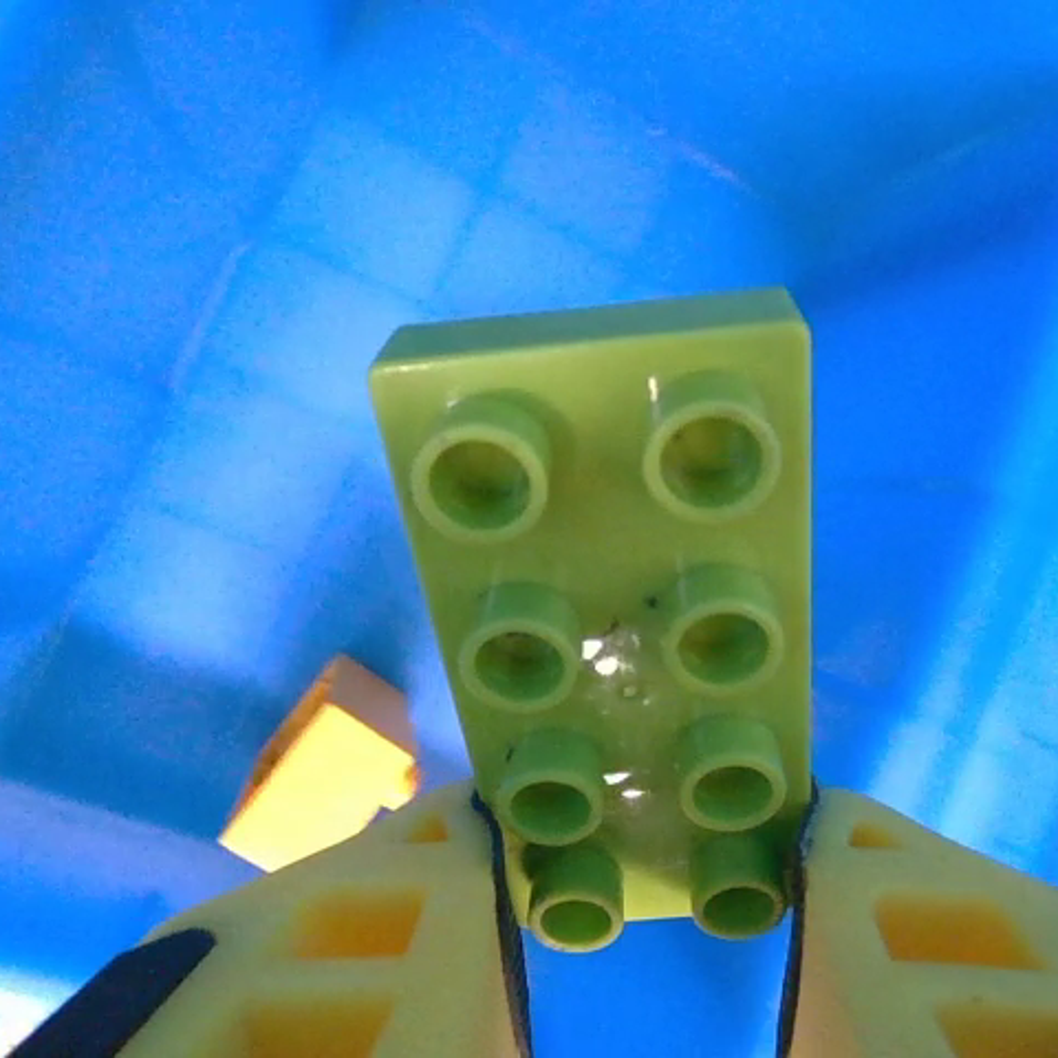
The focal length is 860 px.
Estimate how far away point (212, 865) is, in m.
0.20
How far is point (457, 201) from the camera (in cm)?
20.9
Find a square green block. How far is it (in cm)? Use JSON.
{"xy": [600, 463], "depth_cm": 6.8}
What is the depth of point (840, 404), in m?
0.19
